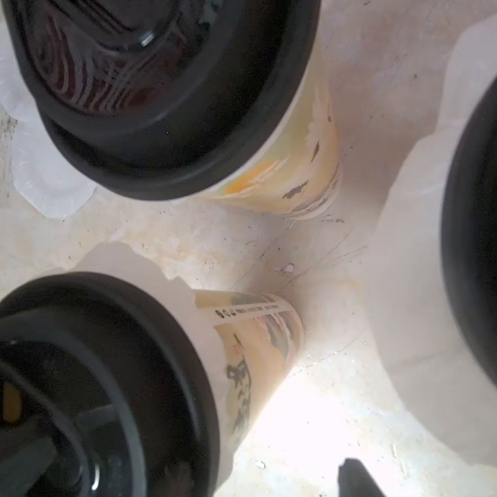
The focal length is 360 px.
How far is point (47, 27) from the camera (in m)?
0.09
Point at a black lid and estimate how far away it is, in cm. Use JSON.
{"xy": [163, 64], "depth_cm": 8.3}
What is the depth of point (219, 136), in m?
0.09
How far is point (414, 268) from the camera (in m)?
0.08
